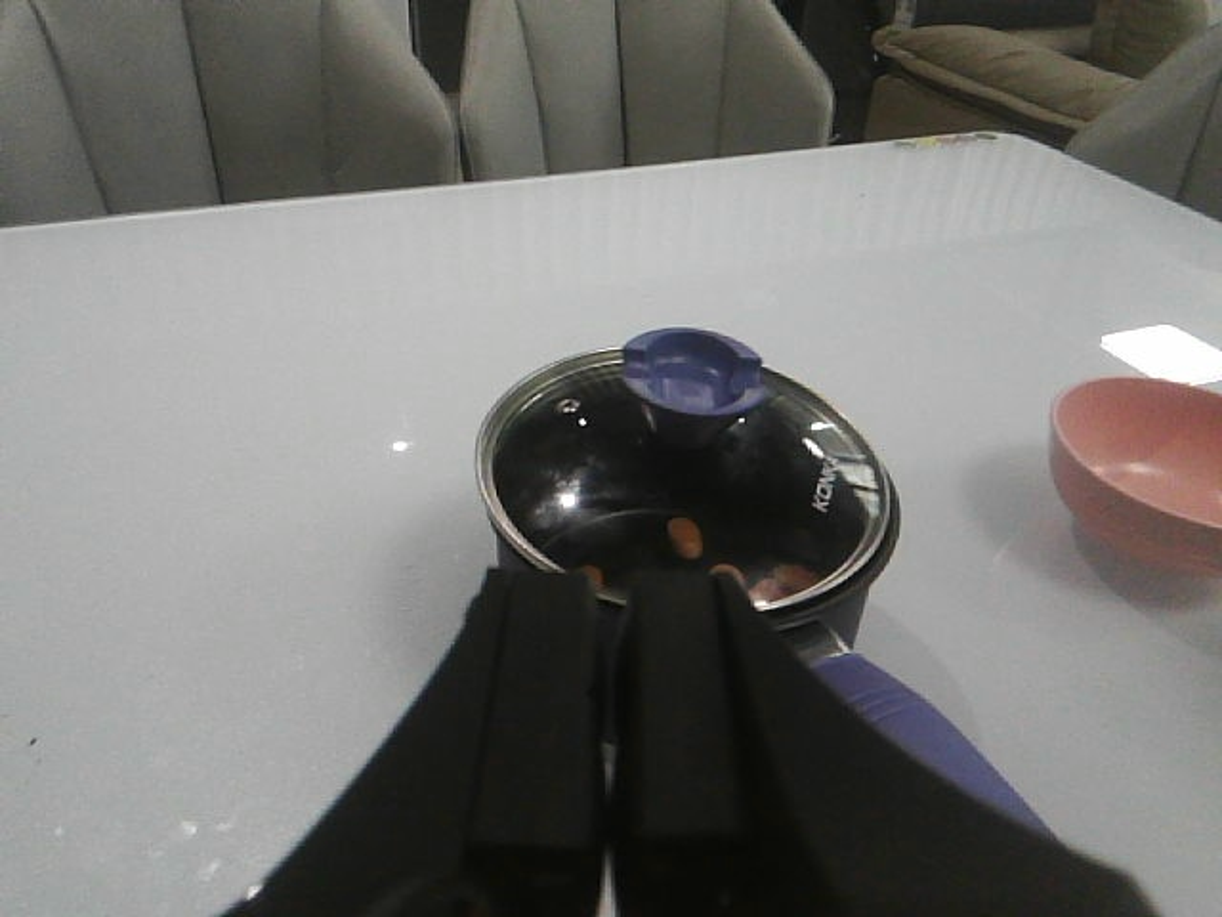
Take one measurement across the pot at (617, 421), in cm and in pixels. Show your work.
True span ≈ 17.6 cm
Edge pixels: (478, 438), (898, 507)
Span in the image = sqrt((898 - 478)^2 + (507 - 438)^2) = 426 px
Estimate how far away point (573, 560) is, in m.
0.441
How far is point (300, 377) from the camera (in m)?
0.604
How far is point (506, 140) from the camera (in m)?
1.104
